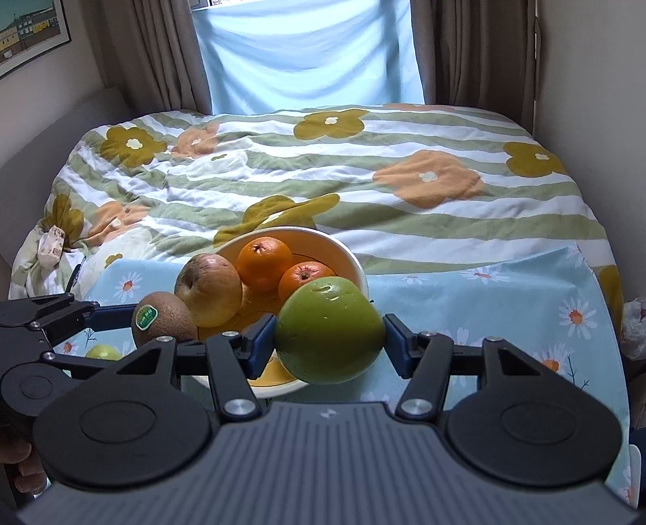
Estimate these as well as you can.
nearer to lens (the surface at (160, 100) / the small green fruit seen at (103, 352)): the small green fruit seen at (103, 352)
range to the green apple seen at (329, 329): 117 mm
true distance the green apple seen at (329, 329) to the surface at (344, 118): 1044 mm
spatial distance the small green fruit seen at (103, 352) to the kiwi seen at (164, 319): 165 mm
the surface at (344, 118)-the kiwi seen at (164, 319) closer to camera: the kiwi seen at (164, 319)
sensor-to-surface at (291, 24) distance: 1165 mm
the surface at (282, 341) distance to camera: 124 mm
